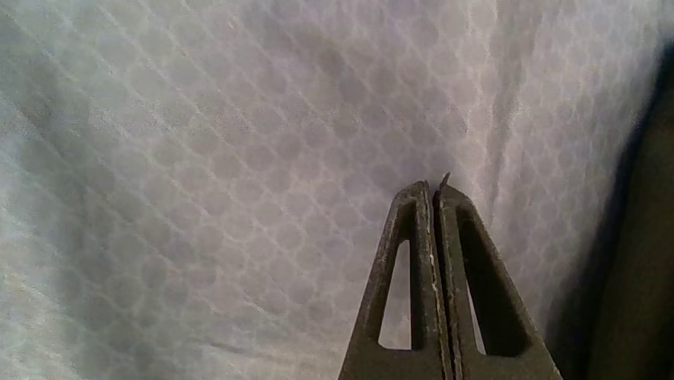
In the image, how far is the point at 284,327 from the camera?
0.131 m

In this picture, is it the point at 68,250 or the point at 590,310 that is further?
the point at 590,310

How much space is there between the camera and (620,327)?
0.153 meters

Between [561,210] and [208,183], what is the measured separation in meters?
0.111

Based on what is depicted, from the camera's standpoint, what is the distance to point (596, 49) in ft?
0.499

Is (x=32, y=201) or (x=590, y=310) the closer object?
(x=32, y=201)

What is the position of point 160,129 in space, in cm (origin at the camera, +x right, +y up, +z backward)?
(-3.9, 1.3, -11.7)

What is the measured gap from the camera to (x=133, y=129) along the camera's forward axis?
11.5 cm

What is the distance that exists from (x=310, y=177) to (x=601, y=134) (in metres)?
0.101

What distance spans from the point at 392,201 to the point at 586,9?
0.088m

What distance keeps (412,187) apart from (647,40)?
104 mm

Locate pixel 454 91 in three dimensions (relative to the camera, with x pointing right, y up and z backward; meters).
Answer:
(0.031, 0.026, -0.128)

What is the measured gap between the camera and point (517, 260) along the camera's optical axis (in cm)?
15.4

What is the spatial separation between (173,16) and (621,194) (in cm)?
15.1

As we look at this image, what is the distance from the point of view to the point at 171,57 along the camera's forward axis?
0.115 meters

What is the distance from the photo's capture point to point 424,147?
131mm

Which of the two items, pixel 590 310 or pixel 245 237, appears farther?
pixel 590 310

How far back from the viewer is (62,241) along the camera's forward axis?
0.116 meters

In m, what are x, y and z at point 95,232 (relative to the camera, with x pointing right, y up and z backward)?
(-0.055, -0.010, -0.117)

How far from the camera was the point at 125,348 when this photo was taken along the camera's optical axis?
0.124 meters

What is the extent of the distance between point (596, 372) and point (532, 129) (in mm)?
87
